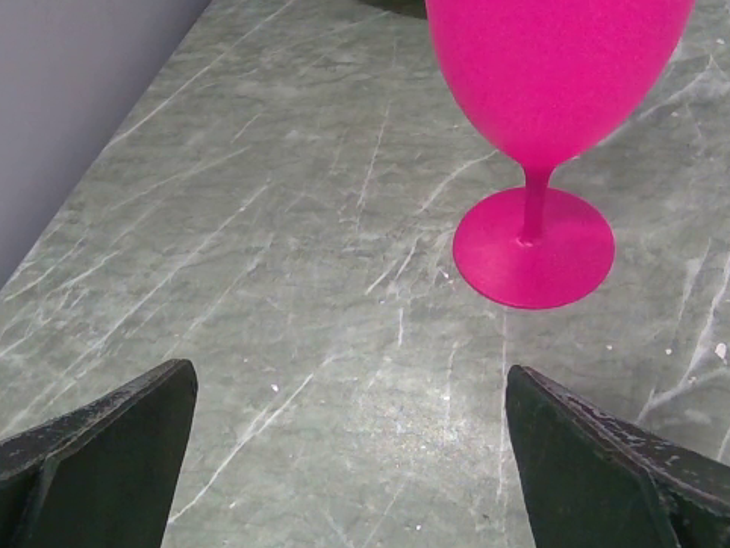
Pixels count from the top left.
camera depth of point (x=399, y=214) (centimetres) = 31.7
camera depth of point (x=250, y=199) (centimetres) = 34.5
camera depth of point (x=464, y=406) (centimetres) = 24.6
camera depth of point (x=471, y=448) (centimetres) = 23.5
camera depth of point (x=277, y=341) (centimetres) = 28.2
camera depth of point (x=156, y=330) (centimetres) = 29.9
